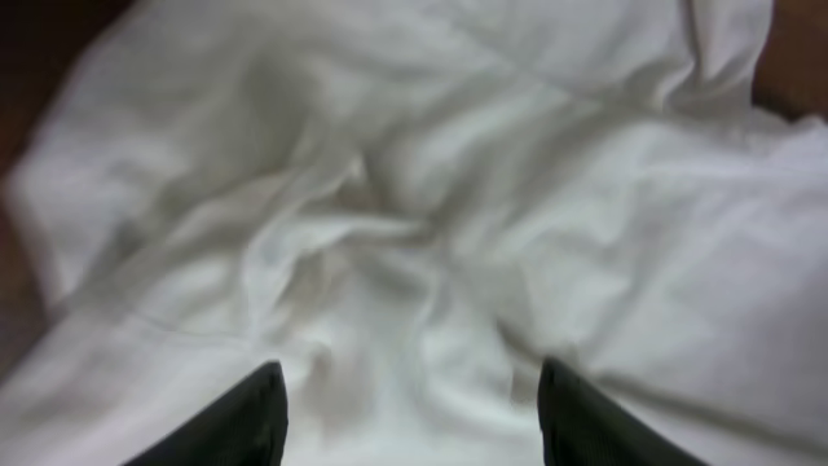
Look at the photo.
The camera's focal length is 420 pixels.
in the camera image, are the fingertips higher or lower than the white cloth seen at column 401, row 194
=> lower
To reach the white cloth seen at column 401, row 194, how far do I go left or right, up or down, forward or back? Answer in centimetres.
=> left: 0.5 / up: 0.9 / forward: 9.6
